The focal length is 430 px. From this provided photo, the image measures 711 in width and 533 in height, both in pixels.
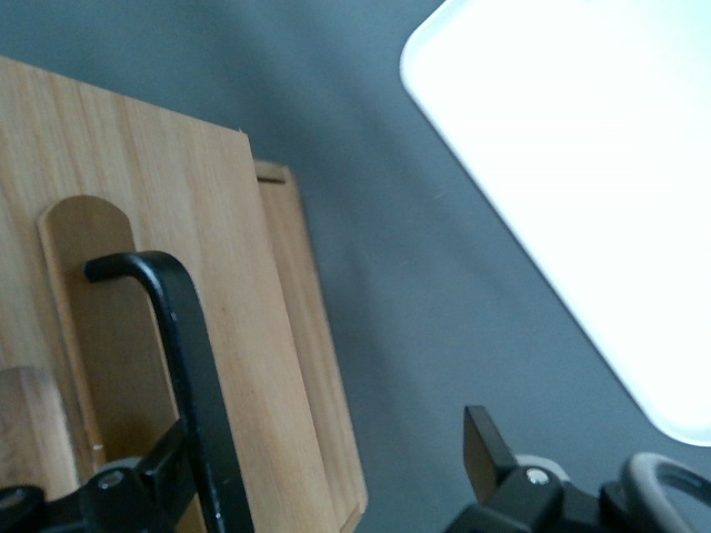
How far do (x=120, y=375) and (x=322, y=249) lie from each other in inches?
11.07

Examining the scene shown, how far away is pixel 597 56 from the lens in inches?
12.06

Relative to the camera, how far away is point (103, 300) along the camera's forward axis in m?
0.15

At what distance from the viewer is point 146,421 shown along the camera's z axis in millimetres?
149

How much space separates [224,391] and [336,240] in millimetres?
229

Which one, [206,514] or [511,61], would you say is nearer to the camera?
[206,514]

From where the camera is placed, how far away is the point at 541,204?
0.33m

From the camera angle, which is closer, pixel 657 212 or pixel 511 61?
pixel 657 212

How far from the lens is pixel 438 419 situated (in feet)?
1.29

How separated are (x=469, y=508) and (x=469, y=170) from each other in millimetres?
308

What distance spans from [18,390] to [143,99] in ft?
1.40

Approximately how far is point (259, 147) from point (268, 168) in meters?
0.06

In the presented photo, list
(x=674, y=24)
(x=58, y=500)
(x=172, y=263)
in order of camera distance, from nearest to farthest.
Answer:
(x=58, y=500) → (x=172, y=263) → (x=674, y=24)

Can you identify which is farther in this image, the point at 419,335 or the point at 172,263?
the point at 419,335

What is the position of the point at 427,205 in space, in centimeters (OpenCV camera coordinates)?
(5.8, -5.3, 37.3)

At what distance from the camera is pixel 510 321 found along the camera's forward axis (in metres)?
0.36

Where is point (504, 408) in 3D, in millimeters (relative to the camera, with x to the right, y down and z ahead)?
(125, 122, 370)

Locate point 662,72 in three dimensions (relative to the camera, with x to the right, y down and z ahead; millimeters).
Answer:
(210, -135, 294)

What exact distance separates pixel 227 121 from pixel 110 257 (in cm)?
33.8

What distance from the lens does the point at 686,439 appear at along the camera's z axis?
1.044 feet

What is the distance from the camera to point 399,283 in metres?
0.39

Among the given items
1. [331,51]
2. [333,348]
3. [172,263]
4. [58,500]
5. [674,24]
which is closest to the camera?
[58,500]

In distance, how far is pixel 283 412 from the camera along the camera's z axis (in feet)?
0.78
